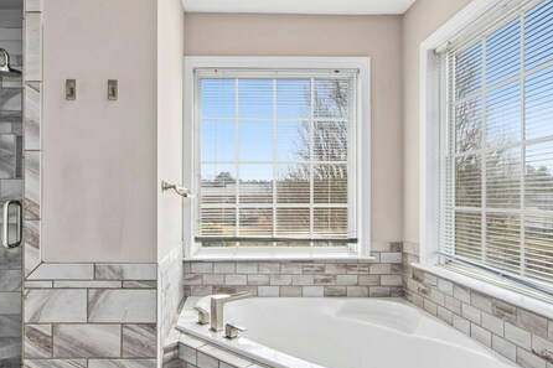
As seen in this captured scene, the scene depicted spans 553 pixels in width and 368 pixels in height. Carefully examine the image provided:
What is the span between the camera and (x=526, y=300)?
5.87 feet

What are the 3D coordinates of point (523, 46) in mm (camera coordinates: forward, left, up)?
(1921, -1024, 572)

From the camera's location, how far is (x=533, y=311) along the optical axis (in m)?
1.72

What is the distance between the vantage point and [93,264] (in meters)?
1.75

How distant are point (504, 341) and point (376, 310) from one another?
0.84m

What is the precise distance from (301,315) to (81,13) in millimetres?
1950

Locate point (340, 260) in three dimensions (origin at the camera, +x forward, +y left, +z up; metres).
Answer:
(2.84, -0.41, -0.50)

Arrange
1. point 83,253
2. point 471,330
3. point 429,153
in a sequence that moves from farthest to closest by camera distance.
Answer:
point 429,153
point 471,330
point 83,253

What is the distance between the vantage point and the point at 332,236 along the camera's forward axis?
116 inches

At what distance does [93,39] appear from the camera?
5.87 feet

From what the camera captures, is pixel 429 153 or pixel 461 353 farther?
pixel 429 153

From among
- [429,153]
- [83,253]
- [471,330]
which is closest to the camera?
[83,253]

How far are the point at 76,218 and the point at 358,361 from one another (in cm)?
165

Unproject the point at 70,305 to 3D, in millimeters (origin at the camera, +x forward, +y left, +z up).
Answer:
(1728, 865, -509)

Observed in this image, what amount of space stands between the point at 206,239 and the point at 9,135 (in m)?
1.39

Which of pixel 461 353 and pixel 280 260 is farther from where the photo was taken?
pixel 280 260

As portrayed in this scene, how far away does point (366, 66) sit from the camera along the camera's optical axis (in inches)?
115

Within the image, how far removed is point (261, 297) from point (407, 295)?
92cm

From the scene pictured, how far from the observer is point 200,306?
7.56ft

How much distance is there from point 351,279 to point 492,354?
1.06 m

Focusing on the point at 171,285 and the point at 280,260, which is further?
the point at 280,260

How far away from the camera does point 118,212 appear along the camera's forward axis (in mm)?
1777

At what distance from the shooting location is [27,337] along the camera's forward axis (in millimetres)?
1715
